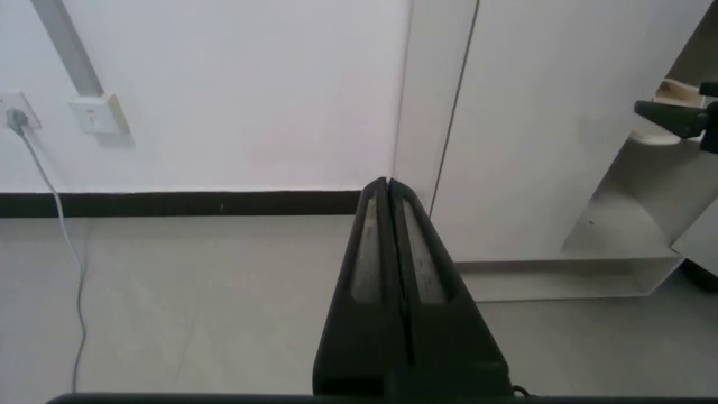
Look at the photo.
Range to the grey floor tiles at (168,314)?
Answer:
20.3 in
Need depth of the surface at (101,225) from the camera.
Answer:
24.1 in
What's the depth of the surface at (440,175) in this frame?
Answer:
14.4 in
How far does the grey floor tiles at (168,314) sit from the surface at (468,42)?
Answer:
20.0 in
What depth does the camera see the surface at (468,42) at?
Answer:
11.1 in
